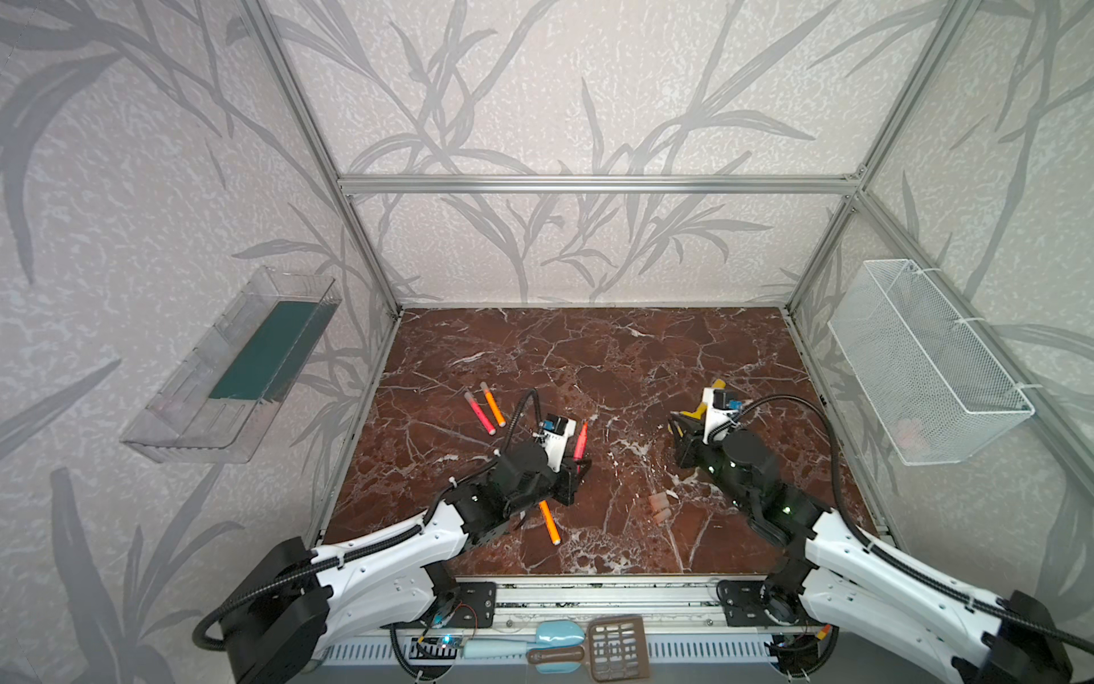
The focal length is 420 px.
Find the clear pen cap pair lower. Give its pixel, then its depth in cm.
(658, 501), 87.1 cm
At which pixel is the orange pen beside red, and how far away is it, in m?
(485, 387), 1.053 m
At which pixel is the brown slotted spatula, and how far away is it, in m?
(615, 649), 0.715 m
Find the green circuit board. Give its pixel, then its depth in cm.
(447, 644), 71.4 cm
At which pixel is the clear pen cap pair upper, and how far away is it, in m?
(656, 503), 0.870 m
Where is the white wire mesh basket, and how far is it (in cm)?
(941, 399), 63.5 cm
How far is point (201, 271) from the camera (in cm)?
64.3
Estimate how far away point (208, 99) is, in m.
0.653
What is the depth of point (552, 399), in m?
1.043
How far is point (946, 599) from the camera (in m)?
0.450
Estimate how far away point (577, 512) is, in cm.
86.5
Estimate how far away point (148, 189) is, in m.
0.560
